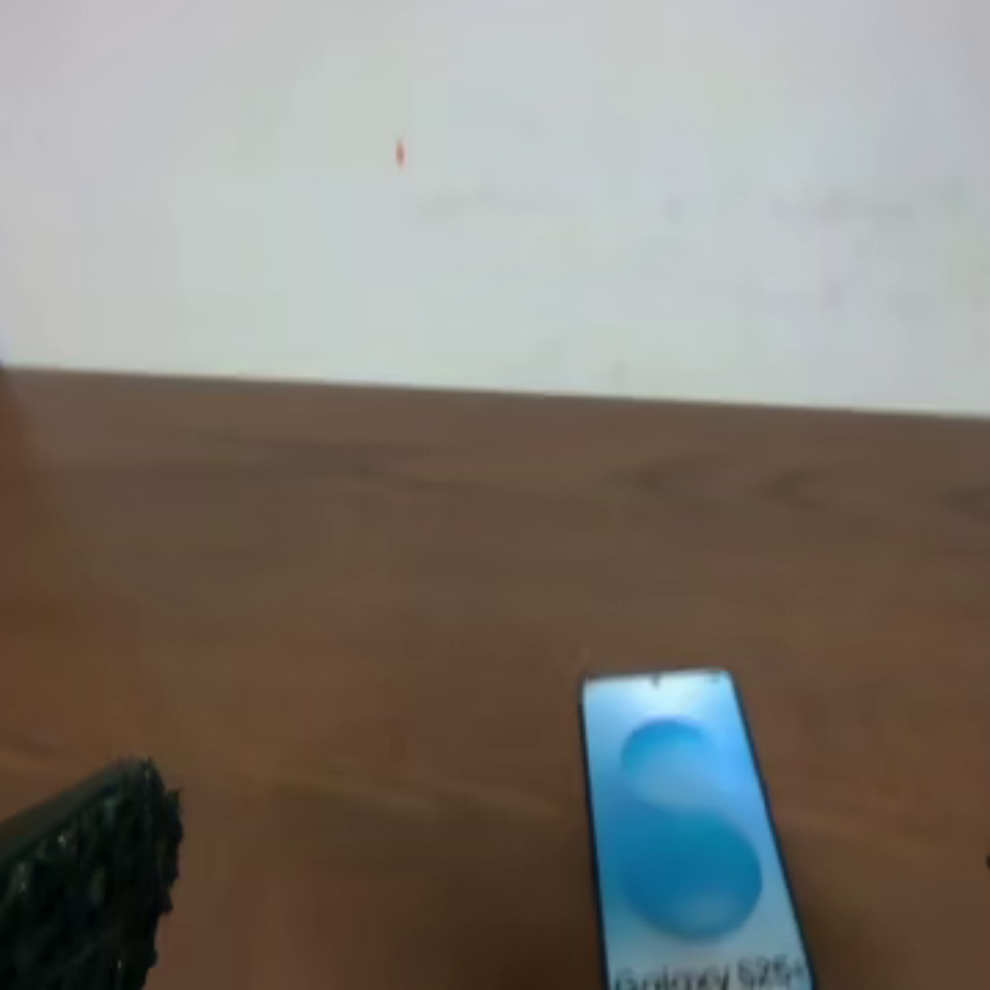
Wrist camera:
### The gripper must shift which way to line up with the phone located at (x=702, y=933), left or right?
Right

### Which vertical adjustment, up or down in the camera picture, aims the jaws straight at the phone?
Down

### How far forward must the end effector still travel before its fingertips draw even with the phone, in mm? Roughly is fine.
154 mm

